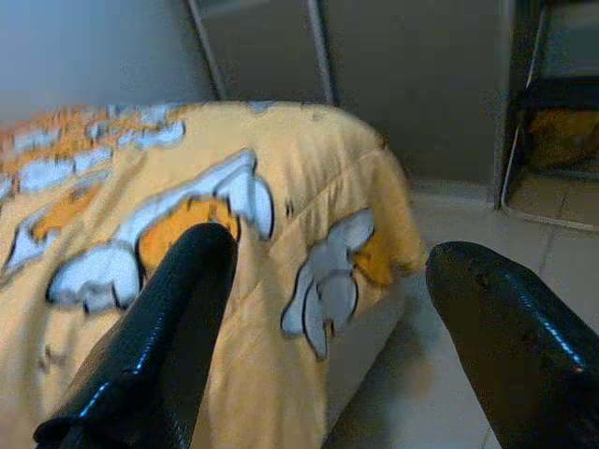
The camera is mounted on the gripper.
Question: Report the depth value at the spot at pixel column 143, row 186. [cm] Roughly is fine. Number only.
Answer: 57

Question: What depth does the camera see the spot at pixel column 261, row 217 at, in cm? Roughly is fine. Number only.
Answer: 51

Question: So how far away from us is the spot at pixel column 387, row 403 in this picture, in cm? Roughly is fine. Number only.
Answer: 82

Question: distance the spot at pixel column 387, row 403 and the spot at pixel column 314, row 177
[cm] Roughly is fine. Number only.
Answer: 54

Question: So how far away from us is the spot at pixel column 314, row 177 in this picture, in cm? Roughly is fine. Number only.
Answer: 59

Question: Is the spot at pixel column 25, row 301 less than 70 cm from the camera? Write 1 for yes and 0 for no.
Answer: 1

